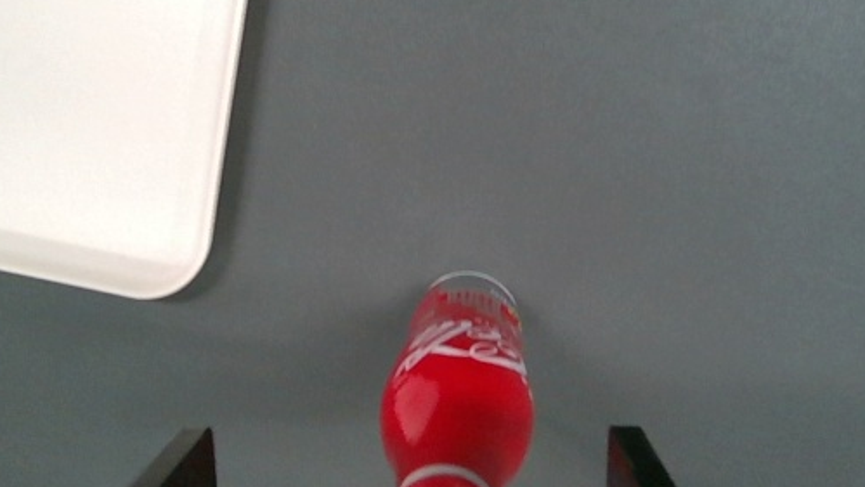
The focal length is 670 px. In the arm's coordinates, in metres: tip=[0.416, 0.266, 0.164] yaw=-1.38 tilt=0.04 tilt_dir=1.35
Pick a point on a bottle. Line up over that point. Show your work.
Bottle: pixel (460, 460)
Spot straight below the gripper: (428, 340)
Error right in the image ≈ 0.012 m
Error up in the image ≈ -0.017 m
Image right, in the arm's axes = (cos(yaw), sin(yaw)) = (cos(-1.38), sin(-1.38)) = (0.190, -0.982)
Image up, in the arm's axes = (-sin(yaw), cos(yaw)) = (0.982, 0.190)
Move = error right · image right + error up · image up = 0.012 · (0.190, -0.982) + (-0.017) · (0.982, 0.190) = (-0.014, -0.015) m
Goal = tip + move = (0.416, 0.266) + (-0.014, -0.015) = (0.402, 0.251) m
Length of the move = √((-0.014)² + (-0.015)²) = 0.021 m
Already lined up (within 0.02 m)? 0.021 ≥ 0.02, so no
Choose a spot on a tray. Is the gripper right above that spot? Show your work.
Tray: pixel (77, 35)
Spot straight below the gripper: (428, 340)
Error right in the image ≈ -0.174 m
Error up in the image ≈ 0.121 m
Image right, in the arm's axes = (cos(yaw), sin(yaw)) = (cos(-1.38), sin(-1.38)) = (0.190, -0.982)
Image up, in the arm's axes = (-sin(yaw), cos(yaw)) = (0.982, 0.190)
Move = error right · image right + error up · image up = -0.174 · (0.190, -0.982) + 0.121 · (0.982, 0.190) = (0.086, 0.194) m
Goal = tip + move = (0.416, 0.266) + (0.086, 0.194) = (0.502, 0.460) m
Length of the move = √(0.086² + 0.194²) = 0.212 m
Lined up (within 0.02 m)? 0.212 ≥ 0.02, so no
